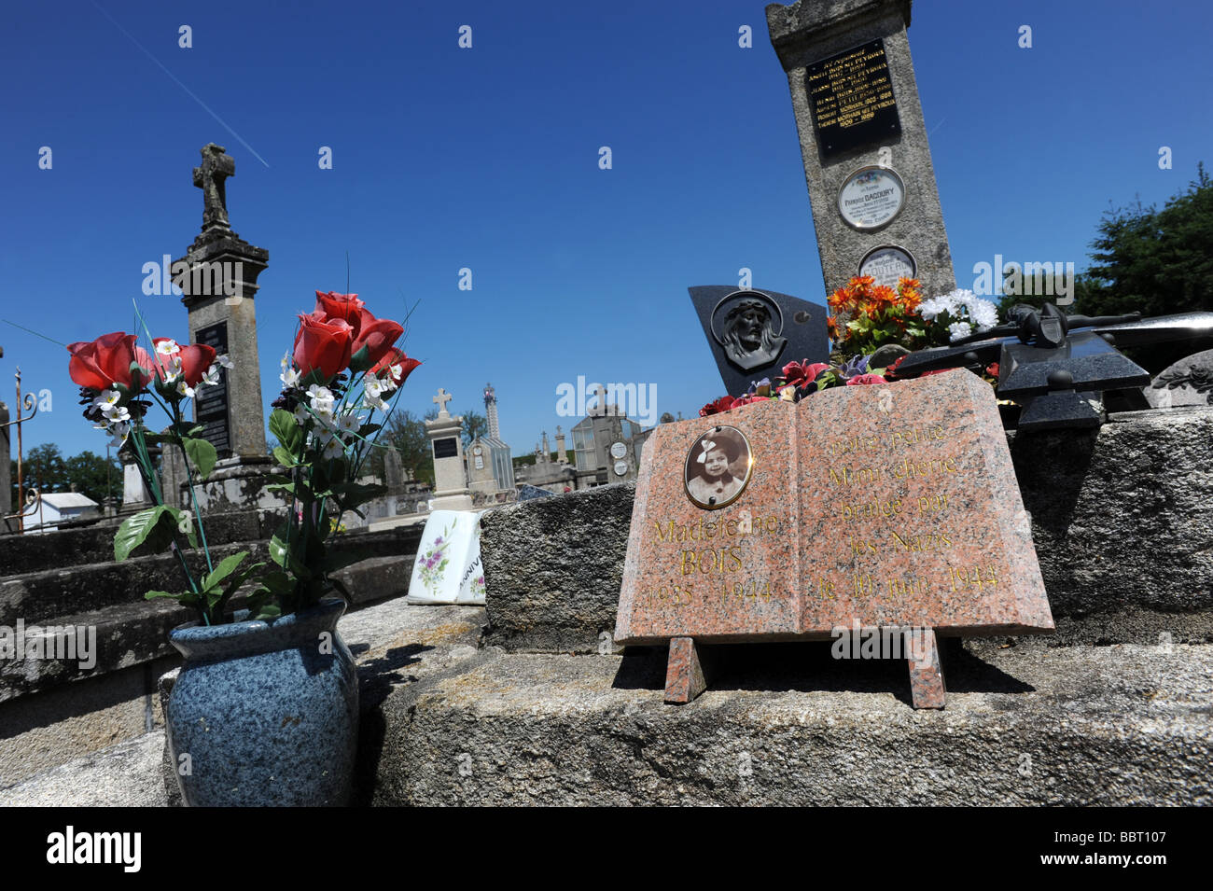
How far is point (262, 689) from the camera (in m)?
0.550
